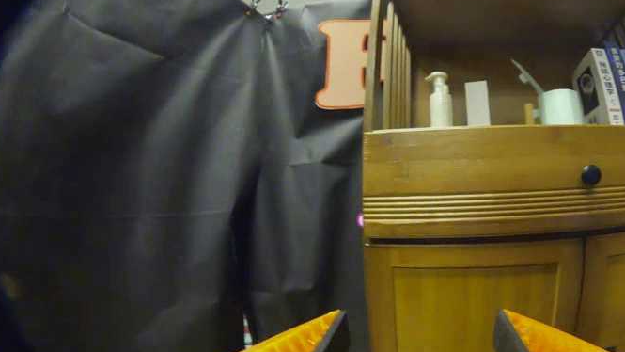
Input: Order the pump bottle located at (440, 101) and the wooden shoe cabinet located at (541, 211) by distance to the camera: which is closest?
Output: wooden shoe cabinet
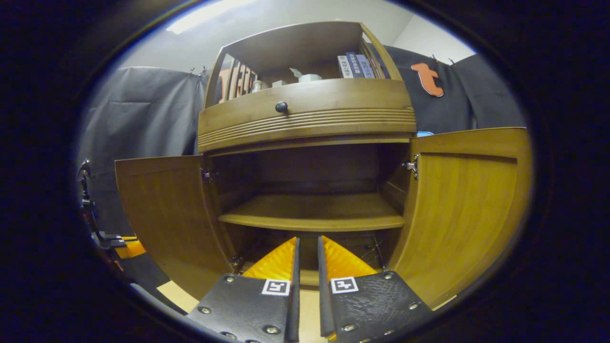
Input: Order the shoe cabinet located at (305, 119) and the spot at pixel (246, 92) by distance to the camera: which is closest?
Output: shoe cabinet located at (305, 119)
